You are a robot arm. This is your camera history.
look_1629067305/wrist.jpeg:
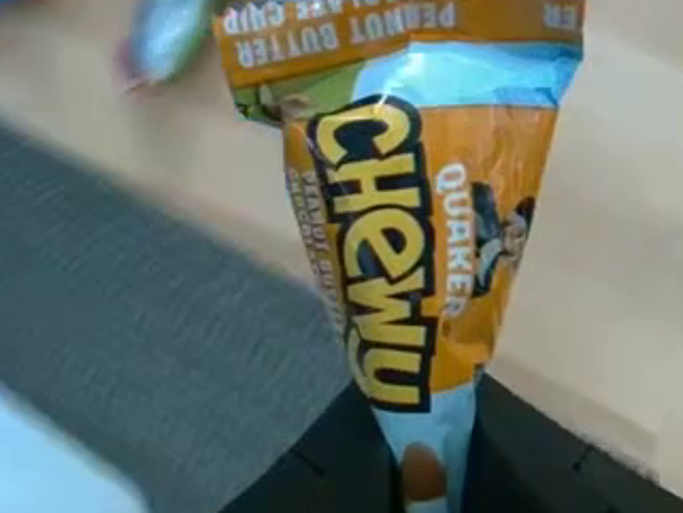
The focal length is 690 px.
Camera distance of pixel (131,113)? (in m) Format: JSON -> {"value_m": 0.292}
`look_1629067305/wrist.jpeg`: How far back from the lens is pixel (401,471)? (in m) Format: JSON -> {"value_m": 0.080}
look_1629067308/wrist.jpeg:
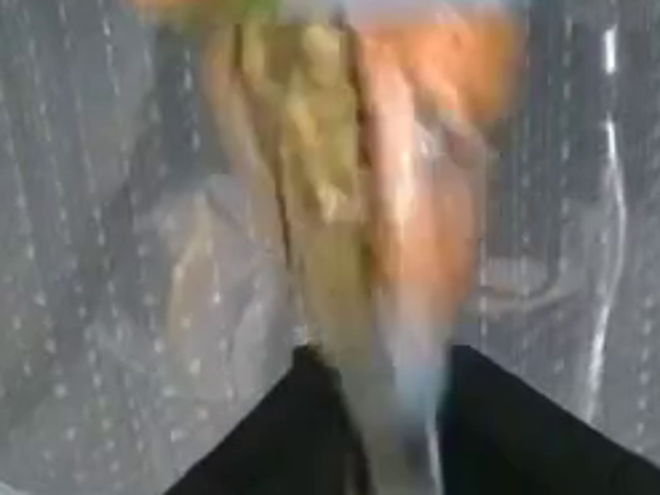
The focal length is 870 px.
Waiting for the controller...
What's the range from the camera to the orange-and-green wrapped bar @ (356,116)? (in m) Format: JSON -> {"value_m": 0.102}
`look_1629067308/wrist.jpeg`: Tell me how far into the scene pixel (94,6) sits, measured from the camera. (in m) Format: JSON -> {"value_m": 0.152}
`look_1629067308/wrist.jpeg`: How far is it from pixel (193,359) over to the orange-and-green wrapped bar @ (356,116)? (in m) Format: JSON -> {"value_m": 0.088}
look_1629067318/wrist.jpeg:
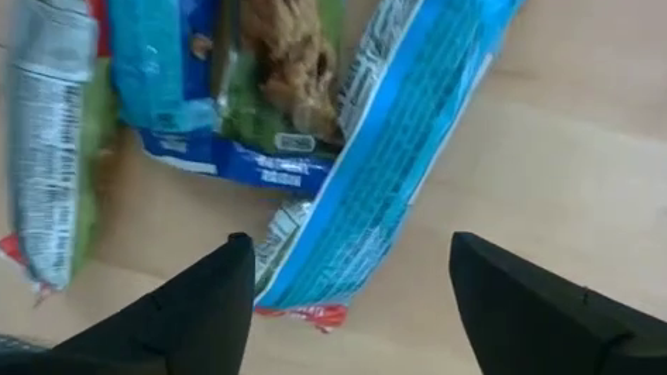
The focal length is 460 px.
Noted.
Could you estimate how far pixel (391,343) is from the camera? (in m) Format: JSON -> {"value_m": 0.162}
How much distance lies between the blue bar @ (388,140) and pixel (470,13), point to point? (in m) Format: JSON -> {"value_m": 0.037}
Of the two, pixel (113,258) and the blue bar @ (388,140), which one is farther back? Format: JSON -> {"value": "pixel (113,258)"}
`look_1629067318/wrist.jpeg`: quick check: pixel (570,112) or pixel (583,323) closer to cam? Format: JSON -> {"value": "pixel (583,323)"}
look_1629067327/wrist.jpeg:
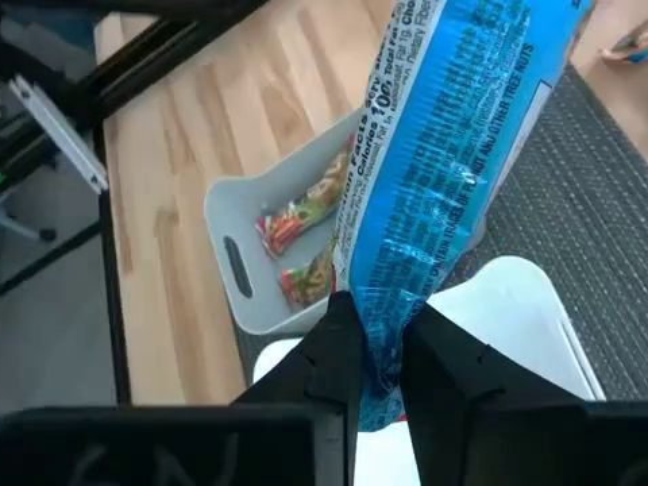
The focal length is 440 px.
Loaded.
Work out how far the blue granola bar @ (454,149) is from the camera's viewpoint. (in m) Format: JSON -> {"value_m": 0.077}
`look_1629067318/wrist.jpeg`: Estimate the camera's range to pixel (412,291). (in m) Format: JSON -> {"value_m": 0.155}
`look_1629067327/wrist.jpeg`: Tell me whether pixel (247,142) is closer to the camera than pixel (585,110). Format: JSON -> {"value": false}
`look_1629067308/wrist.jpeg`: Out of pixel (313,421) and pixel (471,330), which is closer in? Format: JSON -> {"value": "pixel (313,421)"}
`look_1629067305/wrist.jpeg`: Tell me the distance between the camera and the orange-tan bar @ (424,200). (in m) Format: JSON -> {"value_m": 0.075}
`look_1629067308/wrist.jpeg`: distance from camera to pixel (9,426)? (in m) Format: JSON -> {"value_m": 0.187}
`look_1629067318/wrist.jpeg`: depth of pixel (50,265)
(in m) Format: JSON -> {"value_m": 0.141}
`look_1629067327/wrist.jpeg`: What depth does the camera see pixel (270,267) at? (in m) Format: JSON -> {"value_m": 0.390}
